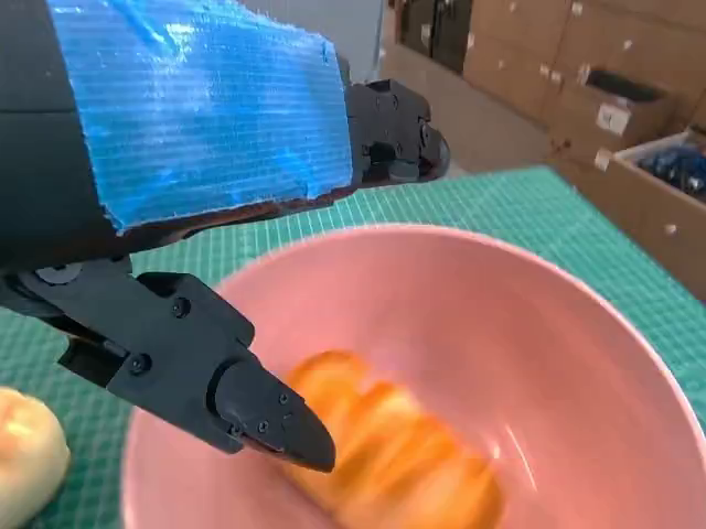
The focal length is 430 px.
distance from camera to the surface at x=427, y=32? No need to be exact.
264 cm.

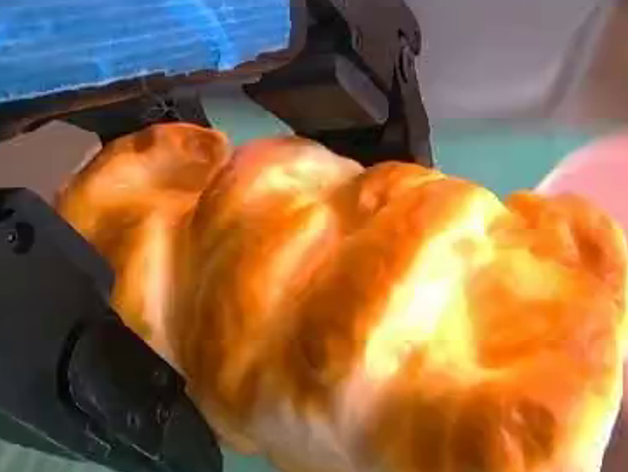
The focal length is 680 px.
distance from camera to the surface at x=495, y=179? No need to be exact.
47 cm.

